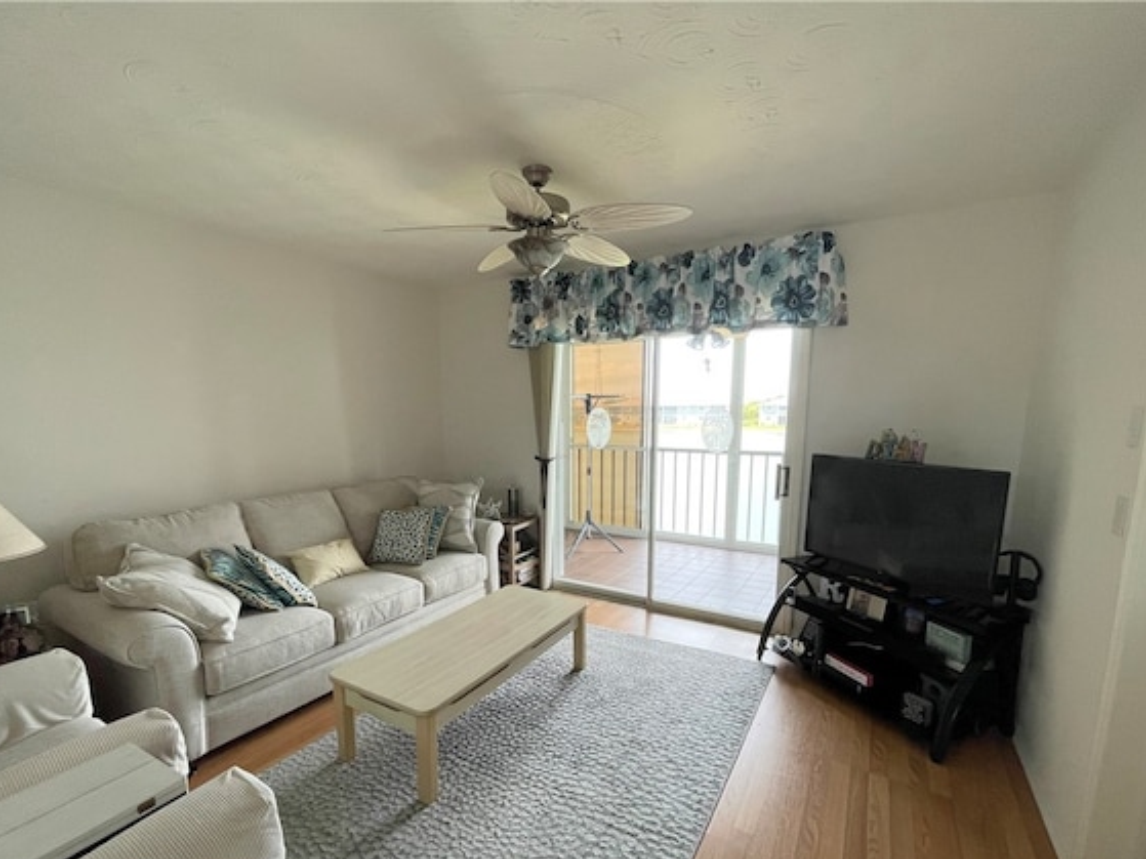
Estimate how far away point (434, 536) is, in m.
3.396
